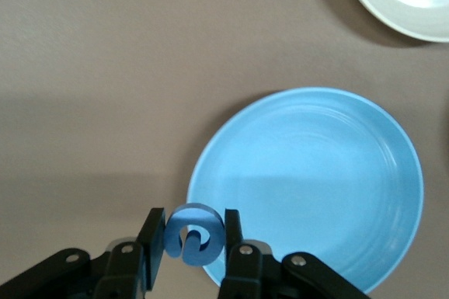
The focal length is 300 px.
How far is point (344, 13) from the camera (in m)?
0.249
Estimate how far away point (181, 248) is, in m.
0.151
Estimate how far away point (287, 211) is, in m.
0.268
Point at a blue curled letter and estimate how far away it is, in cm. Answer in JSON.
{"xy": [196, 214], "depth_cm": 14.9}
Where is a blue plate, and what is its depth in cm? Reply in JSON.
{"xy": [318, 168], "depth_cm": 26.4}
